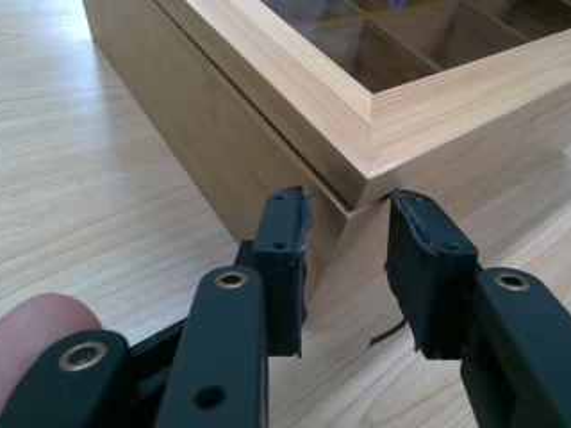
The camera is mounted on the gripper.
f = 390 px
In this image, the depth of the point at (148, 49) is roughly 176 mm.
Measured from the camera, the point at (25, 31) is 245 mm away.
With the point at (234, 246) set to zero depth, the point at (82, 22) sits at 88 mm.
